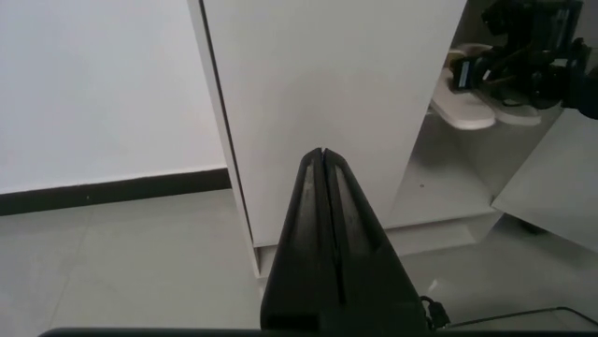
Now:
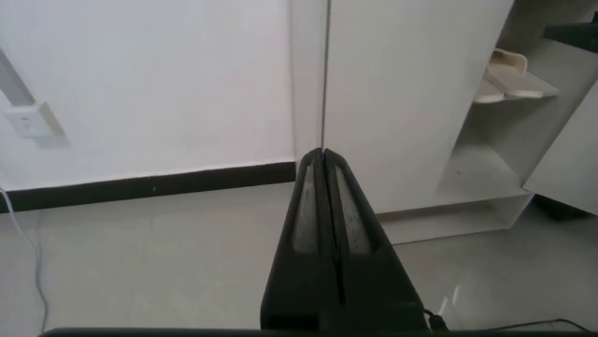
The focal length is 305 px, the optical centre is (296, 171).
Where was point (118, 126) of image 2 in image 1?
[29, 132]
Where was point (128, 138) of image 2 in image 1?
[45, 144]
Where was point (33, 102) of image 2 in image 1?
out of view
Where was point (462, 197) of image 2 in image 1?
[422, 217]
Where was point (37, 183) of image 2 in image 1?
out of view
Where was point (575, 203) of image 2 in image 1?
[548, 229]
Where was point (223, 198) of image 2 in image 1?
[164, 208]
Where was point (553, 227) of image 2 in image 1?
[530, 245]
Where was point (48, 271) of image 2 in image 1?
out of view
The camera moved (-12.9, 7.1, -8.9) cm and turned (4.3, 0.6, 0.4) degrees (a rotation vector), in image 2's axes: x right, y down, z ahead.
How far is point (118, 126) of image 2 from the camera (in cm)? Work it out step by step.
Match in image 1: (29, 132)
Lens distortion: small
Corrected for the turn = (29, 132) rotated by (-4.3, -0.6, -0.4) degrees = (25, 157)
Shift in x = 25 − 118 = -93 px
Pixels from centre = 25 − 296 = -271 px
Depth = (focal length × move right − pixels from centre × move ahead) / shift = (305 × (-12.9) − (-271) × (-8.9)) / (-93) = (-3934.5 − 2411.9) / (-93) = -6346.4 / (-93) = 68.2 cm
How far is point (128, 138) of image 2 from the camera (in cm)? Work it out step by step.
Match in image 1: (45, 144)
Lens distortion: small
Corrected for the turn = (45, 144) rotated by (-4.3, -0.6, -0.4) degrees = (40, 169)
Shift in x = 40 − 128 = -88 px
Pixels from centre = 40 − 296 = -256 px
Depth = (focal length × move right − pixels from centre × move ahead) / shift = (305 × (-12.9) − (-256) × (-8.9)) / (-88) = (-3934.5 − 2278.4) / (-88) = -6212.9 / (-88) = 70.6 cm
